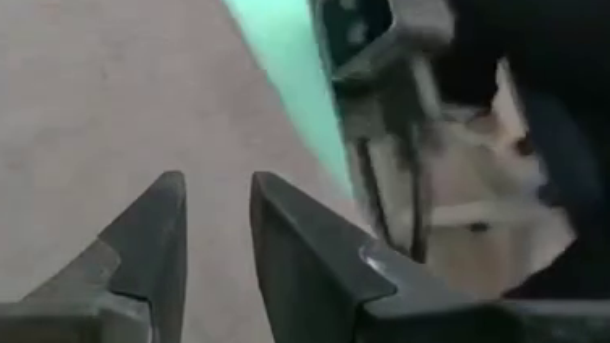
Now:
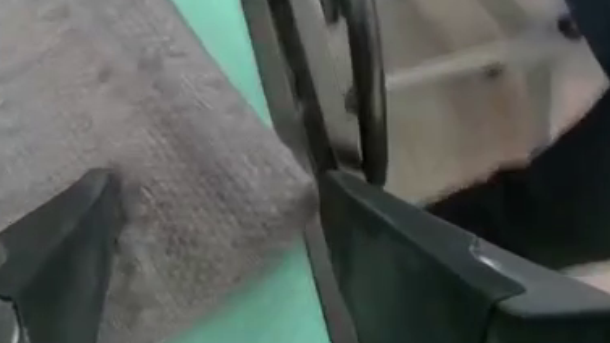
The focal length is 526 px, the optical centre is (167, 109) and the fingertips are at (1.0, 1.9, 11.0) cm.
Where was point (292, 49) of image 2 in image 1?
[369, 180]
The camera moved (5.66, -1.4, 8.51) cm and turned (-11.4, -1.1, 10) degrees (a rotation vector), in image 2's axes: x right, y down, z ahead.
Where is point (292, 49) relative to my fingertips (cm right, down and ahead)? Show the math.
In image 1: (369, 180)
Lens distortion: small
Corrected for the turn = (369, 180) rotated by (11.4, 1.1, -10) degrees = (381, 38)
Disparity in x = 381 - 292 = 89 px
Pixels from centre = 381 - 167 = 214 px
Depth = (focal length * move right - pixels from centre * move ahead) / disparity = (526 * 5.66 - 214 * 8.51) / 89 = (2977.16 - 1821.14) / 89 = 1156.02 / 89 = 13.0 cm
Right of the camera = (x - centre x) * depth / focal length = (292 - 167) * 13.0 / 526 = 3.1 cm
Down from the camera = (y - centre y) * depth / focal length = (49 - 109) * 13.0 / 526 = -1.5 cm
From the fingertips = (right, down, depth) - fingertips = (3.1, -1.5, 13.0) - (1.0, 1.9, 11.0) = (2.1, -3.4, 2.0) cm
If I closed now, would that point be between the fingertips? no
